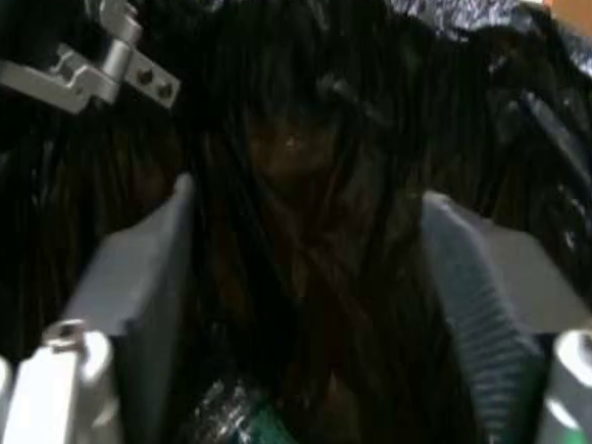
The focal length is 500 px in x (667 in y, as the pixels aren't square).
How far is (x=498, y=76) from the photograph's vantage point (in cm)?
18.8

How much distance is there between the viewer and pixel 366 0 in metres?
0.197

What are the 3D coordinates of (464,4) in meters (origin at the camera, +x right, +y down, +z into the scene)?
(0.062, -0.060, 0.186)

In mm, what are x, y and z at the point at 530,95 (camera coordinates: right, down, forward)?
(85, -34, 184)

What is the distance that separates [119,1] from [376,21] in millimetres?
98

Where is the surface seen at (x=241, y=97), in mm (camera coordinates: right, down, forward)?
(-25, -42, 225)

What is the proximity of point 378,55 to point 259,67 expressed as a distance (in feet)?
0.166

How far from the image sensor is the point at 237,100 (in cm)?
22.5

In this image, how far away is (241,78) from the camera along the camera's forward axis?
21.9 cm

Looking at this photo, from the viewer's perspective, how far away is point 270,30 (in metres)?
0.208

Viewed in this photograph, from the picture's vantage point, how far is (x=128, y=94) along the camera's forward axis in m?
0.215

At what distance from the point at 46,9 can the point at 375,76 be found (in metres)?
0.126

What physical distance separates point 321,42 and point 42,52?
107 mm

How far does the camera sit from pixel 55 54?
0.538ft

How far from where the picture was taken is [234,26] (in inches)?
8.10

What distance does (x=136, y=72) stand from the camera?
0.642 ft
